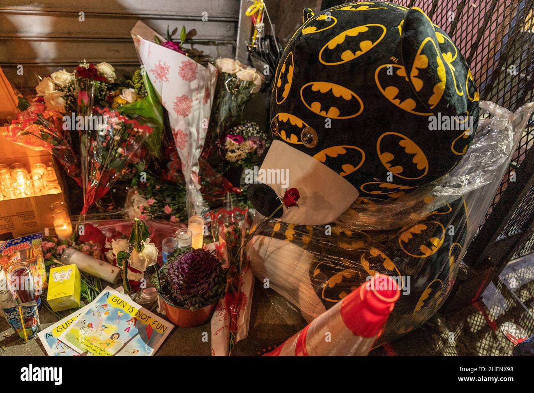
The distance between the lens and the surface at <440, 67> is 0.76 m.
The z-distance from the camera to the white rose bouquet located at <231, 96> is 1.34 m.
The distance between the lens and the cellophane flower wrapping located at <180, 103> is 1.29 m.
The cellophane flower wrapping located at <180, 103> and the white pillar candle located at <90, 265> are 0.54 m apart.
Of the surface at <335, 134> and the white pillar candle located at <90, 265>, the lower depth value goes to the surface at <335, 134>.
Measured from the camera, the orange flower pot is 1.08 m away.
